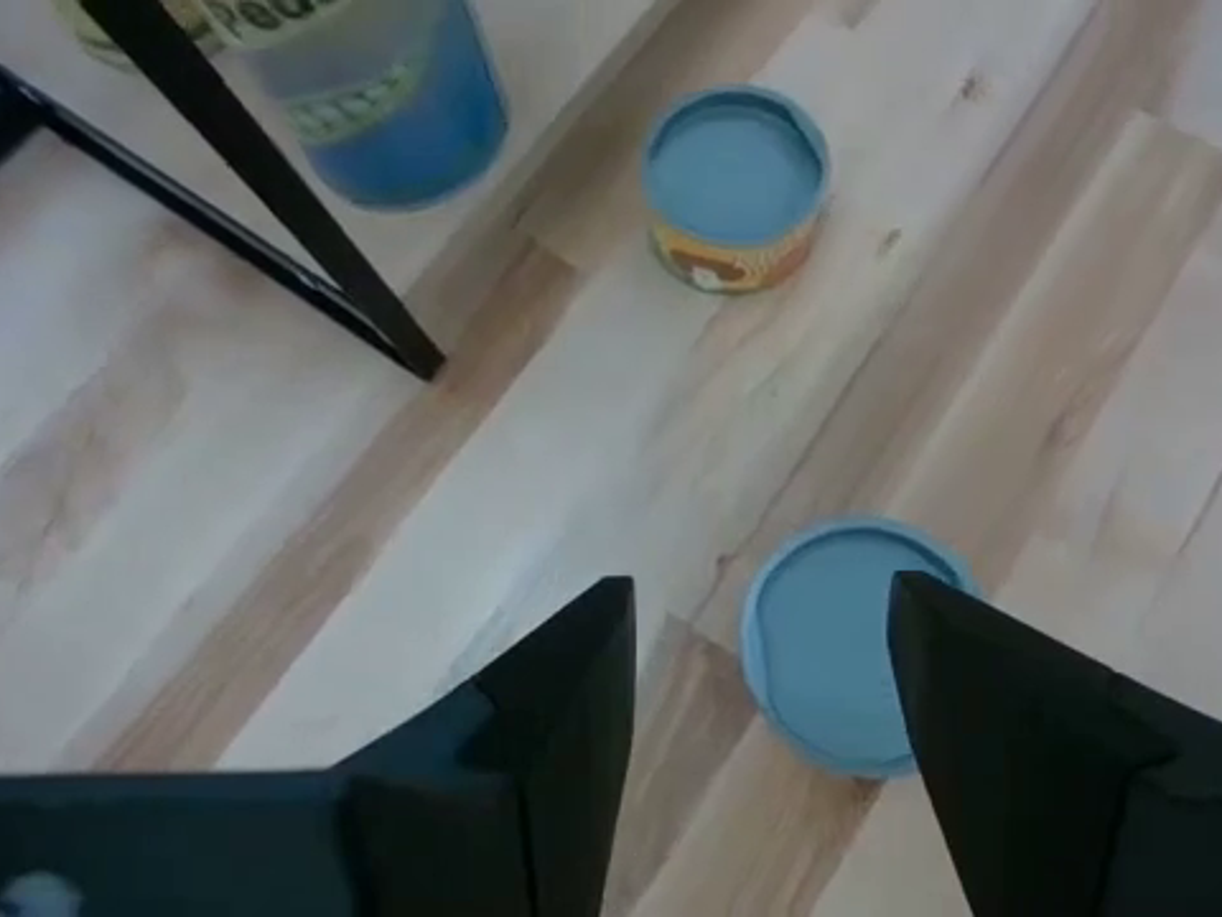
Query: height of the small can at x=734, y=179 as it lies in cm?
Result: As it sits, the small can at x=734, y=179 is 3.2 cm tall.
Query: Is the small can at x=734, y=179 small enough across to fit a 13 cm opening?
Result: yes
